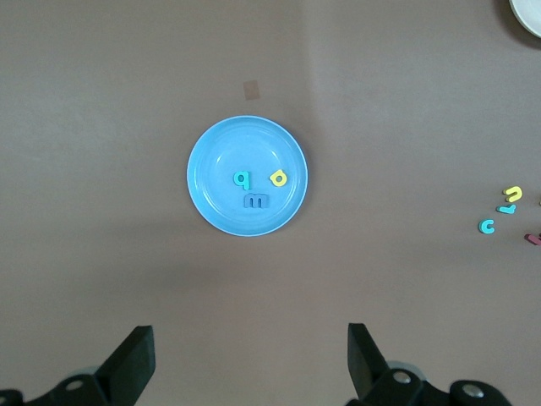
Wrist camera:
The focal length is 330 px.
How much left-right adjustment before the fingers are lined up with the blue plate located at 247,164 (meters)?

left 0.034m

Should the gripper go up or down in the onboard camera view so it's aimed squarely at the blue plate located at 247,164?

up

